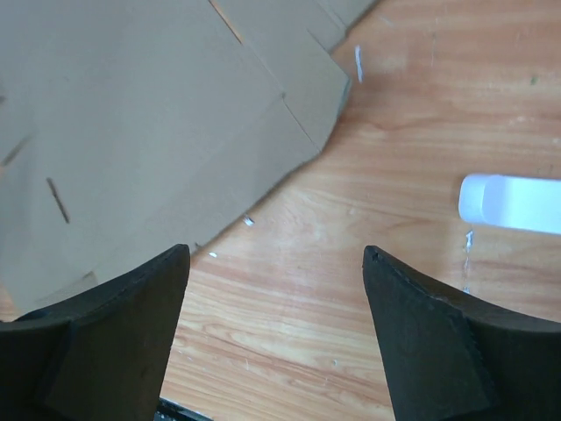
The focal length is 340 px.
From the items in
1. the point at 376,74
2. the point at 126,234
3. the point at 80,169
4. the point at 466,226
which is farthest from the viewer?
the point at 80,169

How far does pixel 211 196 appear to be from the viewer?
0.290m

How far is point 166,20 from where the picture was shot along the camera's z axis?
0.316 metres

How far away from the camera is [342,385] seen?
242 mm

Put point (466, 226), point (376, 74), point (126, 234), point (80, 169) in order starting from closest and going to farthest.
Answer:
point (466, 226), point (376, 74), point (126, 234), point (80, 169)

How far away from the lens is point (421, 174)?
0.747ft

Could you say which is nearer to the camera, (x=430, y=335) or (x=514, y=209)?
(x=430, y=335)

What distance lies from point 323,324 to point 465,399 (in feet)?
0.609

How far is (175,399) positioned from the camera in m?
0.298

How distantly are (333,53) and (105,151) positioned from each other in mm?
239

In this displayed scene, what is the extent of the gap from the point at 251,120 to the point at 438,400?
23.8cm

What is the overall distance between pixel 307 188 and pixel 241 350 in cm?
14.1

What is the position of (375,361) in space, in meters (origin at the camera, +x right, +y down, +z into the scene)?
(0.067, 0.106, 0.234)

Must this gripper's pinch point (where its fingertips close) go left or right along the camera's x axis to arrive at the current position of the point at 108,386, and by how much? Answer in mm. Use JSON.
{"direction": "left", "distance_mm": 35}

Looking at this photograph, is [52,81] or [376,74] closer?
[376,74]

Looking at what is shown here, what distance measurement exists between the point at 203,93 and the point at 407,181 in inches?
7.31

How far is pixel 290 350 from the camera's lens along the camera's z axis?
0.847 feet

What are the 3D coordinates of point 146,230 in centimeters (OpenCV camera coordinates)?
(-12.2, 2.0, 31.6)

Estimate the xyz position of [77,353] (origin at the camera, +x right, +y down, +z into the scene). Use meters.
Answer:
(-0.042, 0.030, 0.070)

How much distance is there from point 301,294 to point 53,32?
0.397m

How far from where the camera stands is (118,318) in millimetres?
87

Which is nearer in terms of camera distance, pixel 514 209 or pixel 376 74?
pixel 514 209

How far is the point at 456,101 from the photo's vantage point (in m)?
0.221

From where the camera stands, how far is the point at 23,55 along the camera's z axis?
0.398 metres

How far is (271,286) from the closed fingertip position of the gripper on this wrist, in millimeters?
124

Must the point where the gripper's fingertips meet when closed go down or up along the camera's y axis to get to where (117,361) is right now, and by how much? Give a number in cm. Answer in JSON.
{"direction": "down", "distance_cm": 2.0}

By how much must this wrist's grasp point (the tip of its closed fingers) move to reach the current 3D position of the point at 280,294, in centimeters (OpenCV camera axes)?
(0.8, 4.7, 11.4)
